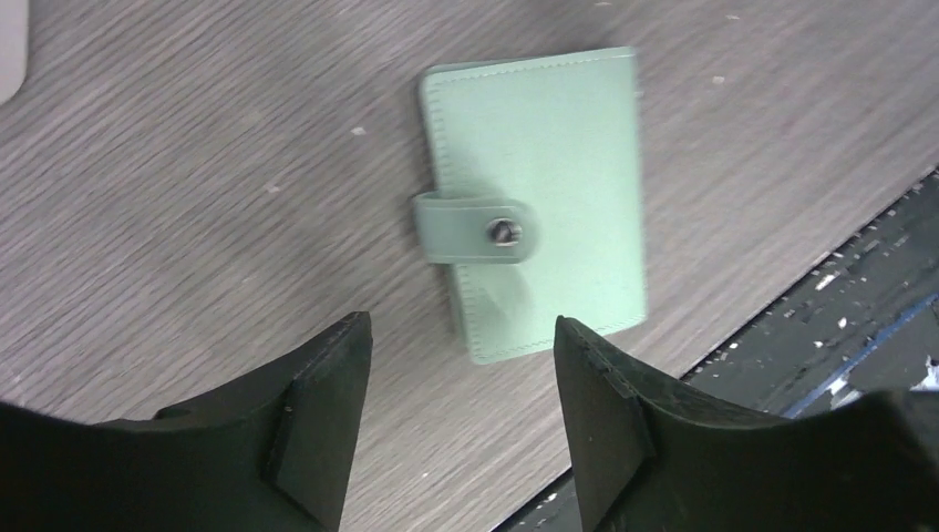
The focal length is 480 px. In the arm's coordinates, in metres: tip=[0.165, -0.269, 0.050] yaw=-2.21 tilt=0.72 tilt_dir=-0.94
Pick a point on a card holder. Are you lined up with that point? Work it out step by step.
Card holder: at (529, 215)
Where the gripper would land if lowered vertically: (437, 297)
Gap right in the image ~ 0.029 m
Gap up in the image ~ 0.031 m
Image right, in the arm's axes = (cos(yaw), sin(yaw)) = (cos(-2.21), sin(-2.21)) = (-0.597, -0.803)
Image up, in the arm's axes = (-sin(yaw), cos(yaw)) = (0.803, -0.597)
Move = gap right * image right + gap up * image up = 0.029 * (-0.597, -0.803) + 0.031 * (0.803, -0.597) = (0.008, -0.042) m
New position = tip + move = (0.165, -0.269) + (0.008, -0.042) = (0.173, -0.311) m
Distance to move = sqrt(0.008**2 + (-0.042)**2) = 0.043 m
Lined up (within 0.02 m)? 0.043 >= 0.02, so no
